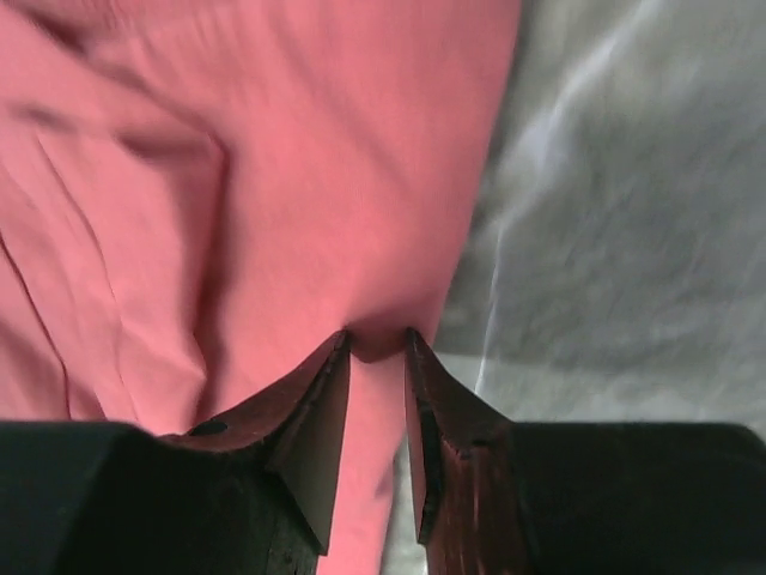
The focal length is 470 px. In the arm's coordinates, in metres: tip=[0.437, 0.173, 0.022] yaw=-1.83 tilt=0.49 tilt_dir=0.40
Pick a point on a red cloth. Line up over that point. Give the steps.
Red cloth: pixel (237, 180)
Where the gripper would land: (375, 343)
Offset right in the image ≈ -0.041 m
Offset up in the image ≈ 0.049 m
Image right, in the arm's axes = (cos(yaw), sin(yaw)) = (cos(-1.83), sin(-1.83)) = (-0.256, -0.967)
Image up, in the arm's axes = (-sin(yaw), cos(yaw)) = (0.967, -0.256)
Move = offset right * image right + offset up * image up = -0.041 * (-0.256, -0.967) + 0.049 * (0.967, -0.256) = (0.058, 0.027) m
Goal = tip + move = (0.437, 0.173) + (0.058, 0.027) = (0.495, 0.200) m
Distance to move = sqrt(0.058^2 + 0.027^2) = 0.064 m
Lined up before moving (within 0.02 m)? 0.064 >= 0.02, so no
